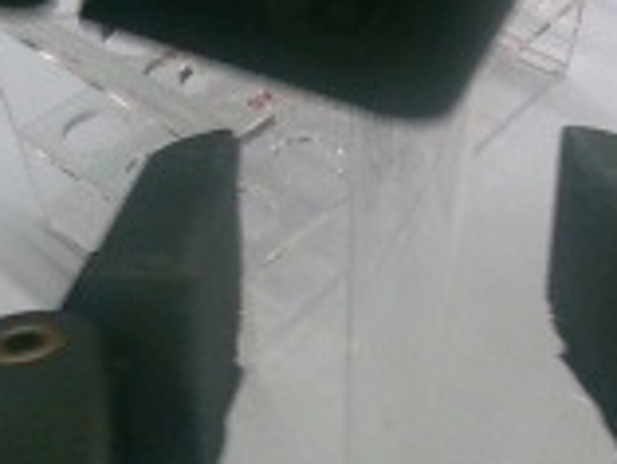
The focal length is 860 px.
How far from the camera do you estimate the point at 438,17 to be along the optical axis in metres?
0.079

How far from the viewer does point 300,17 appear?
0.076m

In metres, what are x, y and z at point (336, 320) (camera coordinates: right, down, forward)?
(0.007, 0.022, 0.216)

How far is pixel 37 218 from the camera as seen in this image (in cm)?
24.4

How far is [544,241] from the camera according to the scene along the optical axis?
0.756 ft

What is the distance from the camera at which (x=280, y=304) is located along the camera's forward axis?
0.709ft

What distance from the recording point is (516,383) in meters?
0.201

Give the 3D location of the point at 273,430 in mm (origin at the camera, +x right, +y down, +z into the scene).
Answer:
(-8, 45, 195)

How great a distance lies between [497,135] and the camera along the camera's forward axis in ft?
0.855

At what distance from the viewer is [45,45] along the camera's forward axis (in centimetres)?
18.3

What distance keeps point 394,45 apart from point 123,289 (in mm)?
33

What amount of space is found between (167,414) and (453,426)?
0.131 meters

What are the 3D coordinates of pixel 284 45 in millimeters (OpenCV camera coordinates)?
(-2, -17, 78)

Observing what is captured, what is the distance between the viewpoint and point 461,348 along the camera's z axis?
208 millimetres
